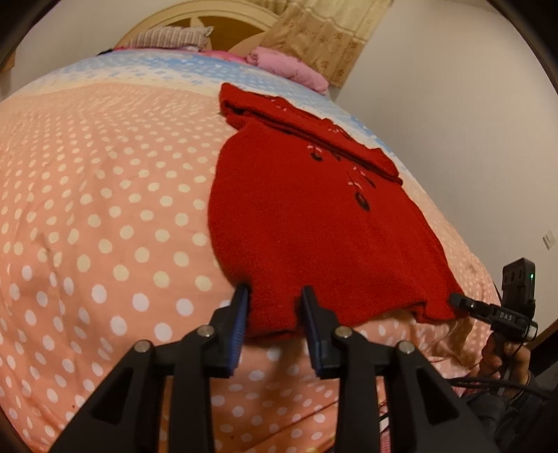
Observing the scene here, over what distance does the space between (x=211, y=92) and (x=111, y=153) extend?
0.306 metres

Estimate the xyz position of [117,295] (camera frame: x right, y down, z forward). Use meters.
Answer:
(-0.080, 0.029, 0.085)

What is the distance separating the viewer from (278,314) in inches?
4.12

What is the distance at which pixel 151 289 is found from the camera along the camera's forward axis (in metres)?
0.096

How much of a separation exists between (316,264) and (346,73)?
6.774 ft

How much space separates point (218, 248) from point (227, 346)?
66 millimetres

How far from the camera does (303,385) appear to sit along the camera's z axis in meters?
0.122

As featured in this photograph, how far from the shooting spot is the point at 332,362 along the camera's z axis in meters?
0.066

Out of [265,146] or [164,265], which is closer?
[164,265]

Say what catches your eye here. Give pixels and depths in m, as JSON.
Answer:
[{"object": "bed", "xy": [105, 209], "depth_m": 0.107}]

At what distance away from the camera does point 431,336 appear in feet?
0.595

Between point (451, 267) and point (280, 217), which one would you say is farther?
point (451, 267)

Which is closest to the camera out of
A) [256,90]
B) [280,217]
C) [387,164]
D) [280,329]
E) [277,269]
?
[280,329]

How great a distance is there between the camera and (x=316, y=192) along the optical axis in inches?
7.79

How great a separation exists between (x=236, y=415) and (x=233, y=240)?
0.118 meters

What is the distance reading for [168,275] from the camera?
0.105m

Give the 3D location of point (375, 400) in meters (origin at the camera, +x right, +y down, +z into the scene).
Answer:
(0.030, 0.047, 0.043)

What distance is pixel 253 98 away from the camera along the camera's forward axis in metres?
0.322
